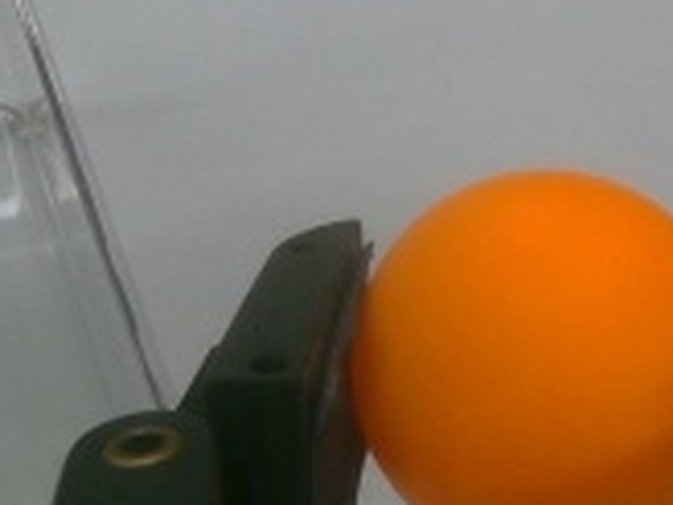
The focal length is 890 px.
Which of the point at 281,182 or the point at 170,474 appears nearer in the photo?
the point at 170,474

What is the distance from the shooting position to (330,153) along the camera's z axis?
25.3cm

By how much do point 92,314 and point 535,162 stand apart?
0.129 m

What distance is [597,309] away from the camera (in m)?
0.069

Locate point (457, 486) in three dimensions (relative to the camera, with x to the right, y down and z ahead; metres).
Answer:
(0.011, 0.020, 0.077)

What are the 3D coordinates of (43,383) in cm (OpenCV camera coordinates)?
(-6.5, 3.0, 21.2)

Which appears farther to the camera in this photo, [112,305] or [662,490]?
[112,305]

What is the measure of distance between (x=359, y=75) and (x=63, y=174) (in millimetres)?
89

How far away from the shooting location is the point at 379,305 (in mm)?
85

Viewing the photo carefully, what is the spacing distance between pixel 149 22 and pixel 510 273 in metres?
0.226

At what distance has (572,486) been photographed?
74 millimetres

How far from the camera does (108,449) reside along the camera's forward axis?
7.1 centimetres

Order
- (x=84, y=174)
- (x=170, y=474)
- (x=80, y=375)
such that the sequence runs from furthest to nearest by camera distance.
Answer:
(x=84, y=174), (x=80, y=375), (x=170, y=474)

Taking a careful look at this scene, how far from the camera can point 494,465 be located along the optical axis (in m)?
0.074

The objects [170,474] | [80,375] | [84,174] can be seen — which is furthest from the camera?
[84,174]

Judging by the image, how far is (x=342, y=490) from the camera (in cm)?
8.2

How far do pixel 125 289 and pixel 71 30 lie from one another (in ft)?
0.289

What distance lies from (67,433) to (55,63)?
0.361 feet

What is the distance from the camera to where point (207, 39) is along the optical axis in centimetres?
27.2

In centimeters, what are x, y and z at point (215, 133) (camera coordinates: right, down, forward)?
(-3.3, -3.3, 25.3)

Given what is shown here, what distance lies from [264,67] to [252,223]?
5.6 centimetres

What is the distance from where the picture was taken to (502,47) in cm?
28.3
